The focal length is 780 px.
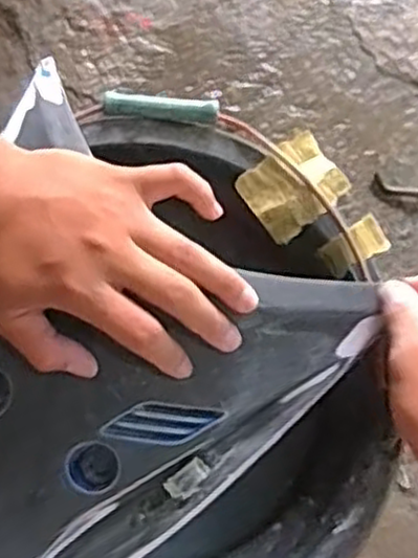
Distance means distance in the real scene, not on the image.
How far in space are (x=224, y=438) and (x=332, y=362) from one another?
0.253 ft

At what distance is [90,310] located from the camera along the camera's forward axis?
402mm

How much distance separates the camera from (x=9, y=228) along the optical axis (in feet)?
1.34

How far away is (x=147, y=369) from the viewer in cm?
43.5

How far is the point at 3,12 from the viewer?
2.535 feet

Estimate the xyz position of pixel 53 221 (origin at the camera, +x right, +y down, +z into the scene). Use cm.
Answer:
(-8.1, -3.0, 40.3)

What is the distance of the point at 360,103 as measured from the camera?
2.582ft

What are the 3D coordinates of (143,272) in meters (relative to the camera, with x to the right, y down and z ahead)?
(-0.034, -0.004, 0.402)

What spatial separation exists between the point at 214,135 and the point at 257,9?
34.7 centimetres

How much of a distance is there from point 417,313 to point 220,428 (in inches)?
5.03

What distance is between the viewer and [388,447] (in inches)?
18.83

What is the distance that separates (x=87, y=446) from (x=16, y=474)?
0.04 metres

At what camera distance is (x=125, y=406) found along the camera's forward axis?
437mm

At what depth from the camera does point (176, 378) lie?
1.429 ft

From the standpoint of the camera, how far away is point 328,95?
0.79m

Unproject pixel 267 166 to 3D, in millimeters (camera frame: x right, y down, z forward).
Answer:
(37, -72, 497)
